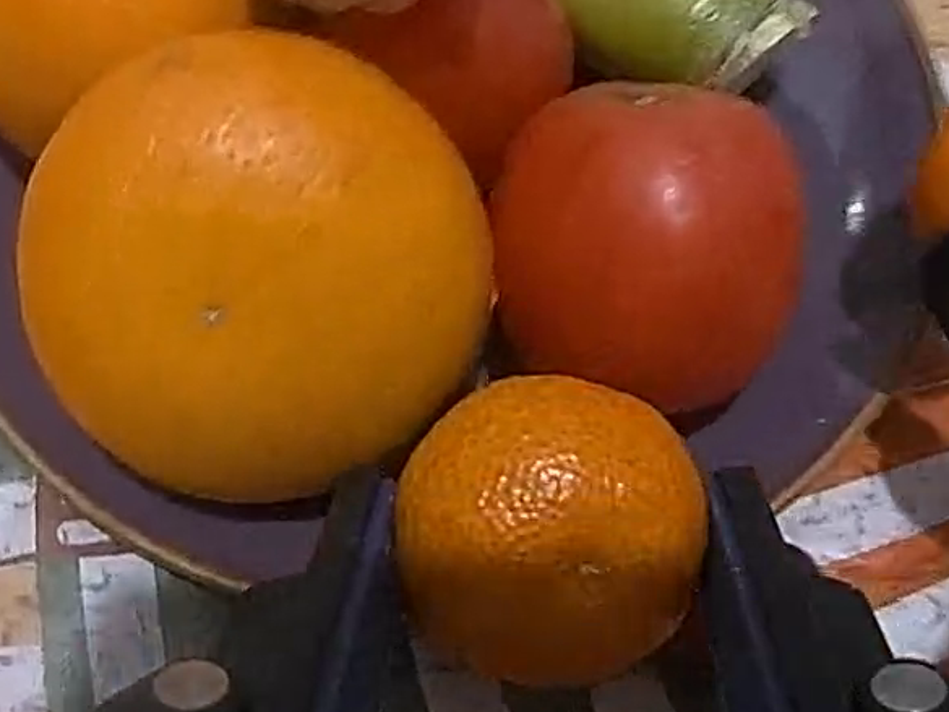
A caption banner slides in from one edge of the photo. From which edge, bottom or top, must it come to cover the small mandarin at column 550, row 531 before the biggest orange at column 255, row 263?
bottom
If a loop walks image rows from top to bottom, which of the biggest orange at column 255, row 263 or the small mandarin at column 550, row 531 does it hit last?
the small mandarin
If you tore the picture into two strips with a vertical tear separating the small mandarin at column 550, row 531 from the biggest orange at column 255, row 263, which strip would the biggest orange at column 255, row 263 be on, the right or left strip?
left
In a mirror-image copy of the picture, is the biggest orange at column 255, row 263 farther right than the small mandarin at column 550, row 531?
yes
